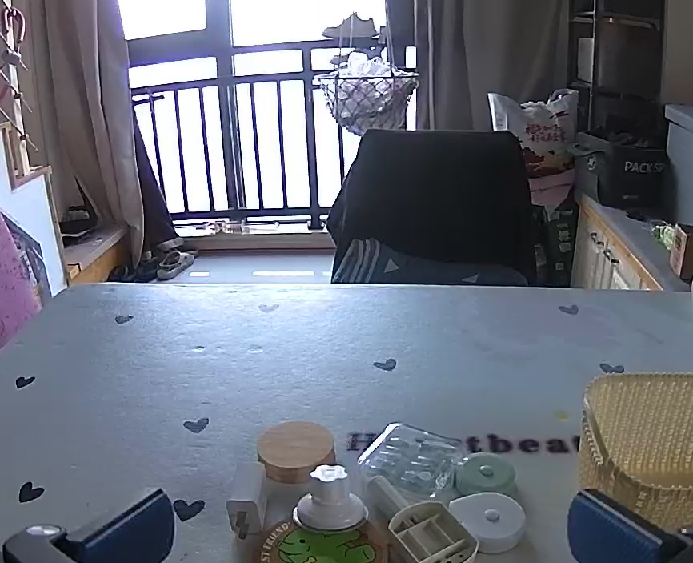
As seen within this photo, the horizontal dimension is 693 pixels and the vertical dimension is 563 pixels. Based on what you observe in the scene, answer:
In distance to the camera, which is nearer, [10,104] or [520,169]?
[520,169]

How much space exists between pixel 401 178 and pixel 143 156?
6.254ft

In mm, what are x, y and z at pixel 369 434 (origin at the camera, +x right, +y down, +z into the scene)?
(20, 138, 530)

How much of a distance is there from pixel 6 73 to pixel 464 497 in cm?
222.6

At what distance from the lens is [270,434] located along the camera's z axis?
0.506 m

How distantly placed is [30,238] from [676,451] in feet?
7.434

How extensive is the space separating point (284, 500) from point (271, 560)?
69 mm

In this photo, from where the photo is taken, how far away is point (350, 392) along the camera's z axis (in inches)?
23.27

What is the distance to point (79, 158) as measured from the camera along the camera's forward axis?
284.8 centimetres

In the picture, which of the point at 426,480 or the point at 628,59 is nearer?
the point at 426,480

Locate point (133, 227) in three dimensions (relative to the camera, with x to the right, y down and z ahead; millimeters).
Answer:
(-1076, -288, 2888)

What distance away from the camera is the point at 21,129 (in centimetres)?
202.6

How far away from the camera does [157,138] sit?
2.941m

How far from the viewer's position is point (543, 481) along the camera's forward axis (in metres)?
0.456

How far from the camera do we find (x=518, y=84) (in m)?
2.485

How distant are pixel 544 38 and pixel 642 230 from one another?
117.7cm

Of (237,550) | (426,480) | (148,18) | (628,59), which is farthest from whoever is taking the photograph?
(148,18)

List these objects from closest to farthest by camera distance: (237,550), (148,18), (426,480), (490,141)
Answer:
(237,550)
(426,480)
(490,141)
(148,18)

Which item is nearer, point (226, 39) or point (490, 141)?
point (490, 141)

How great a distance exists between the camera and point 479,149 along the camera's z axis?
1380 millimetres

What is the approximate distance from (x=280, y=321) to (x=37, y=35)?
2.727 metres

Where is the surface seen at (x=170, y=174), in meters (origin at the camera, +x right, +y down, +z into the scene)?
(-0.919, -0.576, 3.019)

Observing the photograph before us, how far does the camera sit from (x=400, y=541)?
0.379 metres
